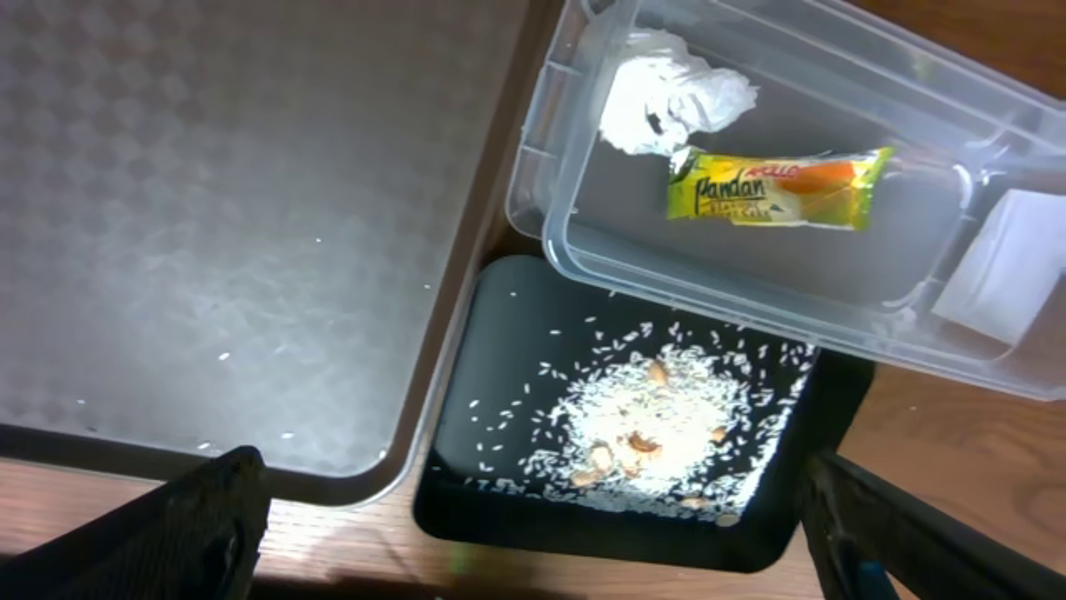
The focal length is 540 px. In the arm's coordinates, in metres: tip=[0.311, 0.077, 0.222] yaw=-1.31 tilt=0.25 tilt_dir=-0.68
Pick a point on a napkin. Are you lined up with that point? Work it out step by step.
Napkin: at (675, 97)
Spot straight below the gripper: (451, 248)
Gap right in the image ≈ 0.109 m
Gap up in the image ≈ 0.080 m
Image right, in the arm's axes = (cos(yaw), sin(yaw)) = (cos(-1.31), sin(-1.31)) = (0.258, -0.966)
Image up, in the arm's axes = (-sin(yaw), cos(yaw)) = (0.966, 0.258)
Move = gap right · image right + gap up · image up = 0.109 · (0.258, -0.966) + 0.080 · (0.966, 0.258) = (0.105, -0.085) m
Goal = tip + move = (0.311, 0.077) + (0.105, -0.085) = (0.416, -0.008) m
Distance to move = √(0.105² + (-0.085)²) = 0.135 m
Lined up (within 0.02 m)? 0.135 ≥ 0.02, so no
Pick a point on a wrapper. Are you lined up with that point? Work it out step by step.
Wrapper: at (778, 187)
Spot straight below the gripper: (451, 248)
Gap right in the image ≈ 0.190 m
Gap up in the image ≈ 0.034 m
Image right, in the arm's axes = (cos(yaw), sin(yaw)) = (cos(-1.31), sin(-1.31)) = (0.258, -0.966)
Image up, in the arm's axes = (-sin(yaw), cos(yaw)) = (0.966, 0.258)
Move = gap right · image right + gap up · image up = 0.190 · (0.258, -0.966) + 0.034 · (0.966, 0.258) = (0.082, -0.175) m
Goal = tip + move = (0.311, 0.077) + (0.082, -0.175) = (0.393, -0.098) m
Distance to move = √(0.082² + (-0.175)²) = 0.193 m
Lined up (within 0.02 m)? 0.193 ≥ 0.02, so no
